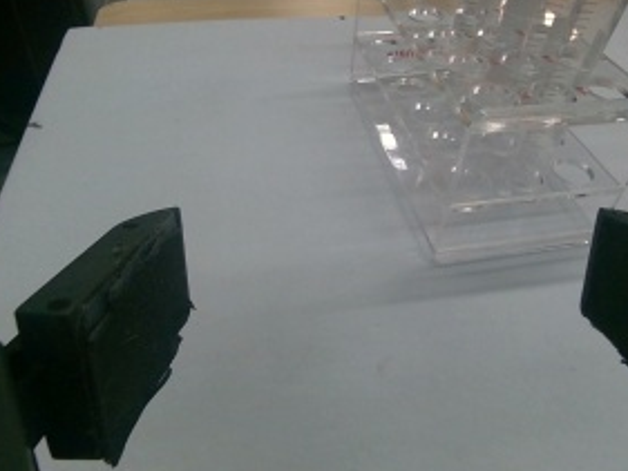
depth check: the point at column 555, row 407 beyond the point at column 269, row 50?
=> no
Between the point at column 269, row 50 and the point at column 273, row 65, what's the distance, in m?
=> 0.022 m
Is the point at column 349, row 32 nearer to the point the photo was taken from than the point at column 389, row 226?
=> no
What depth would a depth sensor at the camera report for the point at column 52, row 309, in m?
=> 0.066 m
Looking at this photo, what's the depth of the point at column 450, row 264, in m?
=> 0.207 m
